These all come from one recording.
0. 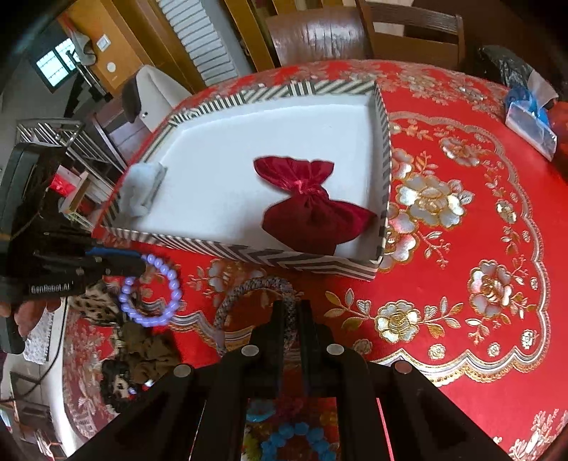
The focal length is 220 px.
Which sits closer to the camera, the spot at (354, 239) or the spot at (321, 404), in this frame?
the spot at (321, 404)
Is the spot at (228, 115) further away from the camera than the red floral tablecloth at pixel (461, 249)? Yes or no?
yes
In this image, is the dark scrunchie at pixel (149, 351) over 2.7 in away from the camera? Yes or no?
yes
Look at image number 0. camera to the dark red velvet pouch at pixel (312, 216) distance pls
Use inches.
5.5 in
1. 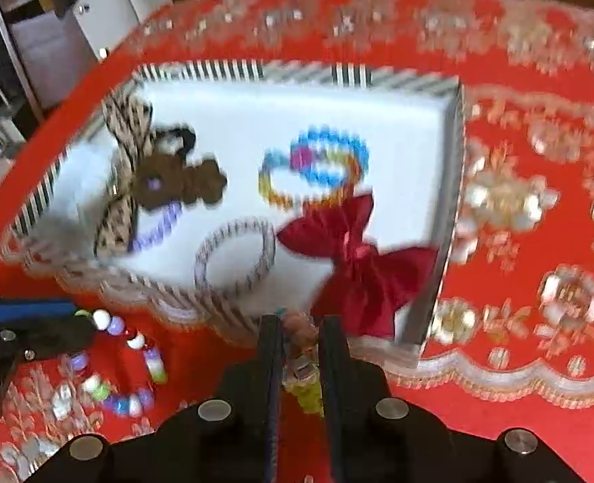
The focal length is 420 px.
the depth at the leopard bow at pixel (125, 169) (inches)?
12.2 in
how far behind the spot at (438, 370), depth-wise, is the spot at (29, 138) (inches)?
65.0 in
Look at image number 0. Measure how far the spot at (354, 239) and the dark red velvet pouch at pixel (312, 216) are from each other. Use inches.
1.4 in
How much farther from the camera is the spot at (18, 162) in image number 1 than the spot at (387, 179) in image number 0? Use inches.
11.1 in
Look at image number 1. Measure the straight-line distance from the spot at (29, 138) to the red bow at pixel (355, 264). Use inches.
89.4 in
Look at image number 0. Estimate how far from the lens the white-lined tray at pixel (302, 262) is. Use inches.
5.0 in
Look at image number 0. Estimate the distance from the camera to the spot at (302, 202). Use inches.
5.6 in
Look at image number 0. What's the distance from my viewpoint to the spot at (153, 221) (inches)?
8.9 in
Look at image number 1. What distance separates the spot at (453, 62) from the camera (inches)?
14.8 in
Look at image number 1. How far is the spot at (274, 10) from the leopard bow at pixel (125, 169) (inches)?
13.4 in
